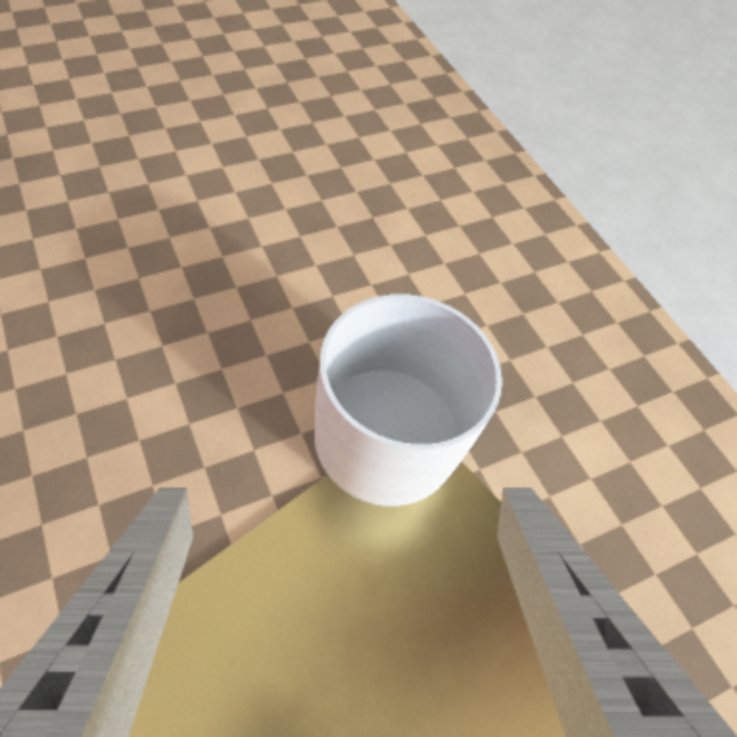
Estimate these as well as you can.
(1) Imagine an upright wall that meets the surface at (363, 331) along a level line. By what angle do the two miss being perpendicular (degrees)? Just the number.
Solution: 89
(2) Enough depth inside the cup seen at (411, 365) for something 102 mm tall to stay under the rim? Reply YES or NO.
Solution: NO
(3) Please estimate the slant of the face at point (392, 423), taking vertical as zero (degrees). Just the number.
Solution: 90
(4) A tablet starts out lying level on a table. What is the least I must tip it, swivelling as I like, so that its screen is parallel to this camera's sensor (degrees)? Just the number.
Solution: 33
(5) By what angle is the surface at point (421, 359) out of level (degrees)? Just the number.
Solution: 88
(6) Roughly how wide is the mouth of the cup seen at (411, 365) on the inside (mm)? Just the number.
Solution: 67
